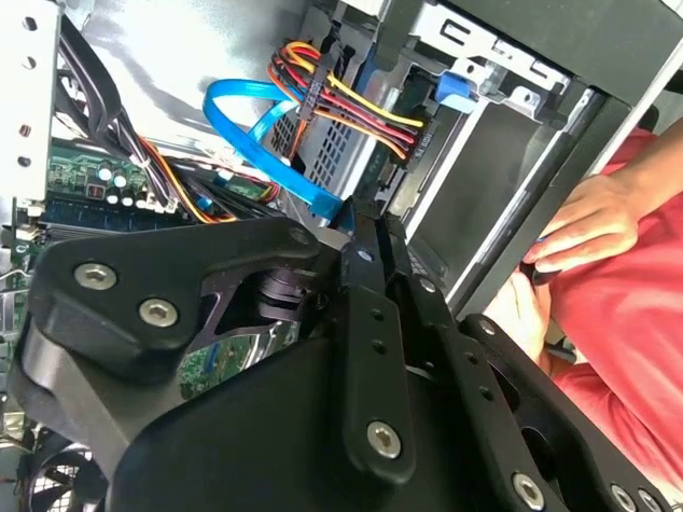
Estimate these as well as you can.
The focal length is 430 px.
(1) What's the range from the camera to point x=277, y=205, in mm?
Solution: 282
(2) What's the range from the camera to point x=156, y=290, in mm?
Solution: 73
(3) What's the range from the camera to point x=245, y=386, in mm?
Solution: 69
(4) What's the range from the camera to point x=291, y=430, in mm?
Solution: 66
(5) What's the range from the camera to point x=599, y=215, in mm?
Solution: 450
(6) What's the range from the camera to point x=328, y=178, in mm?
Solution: 219
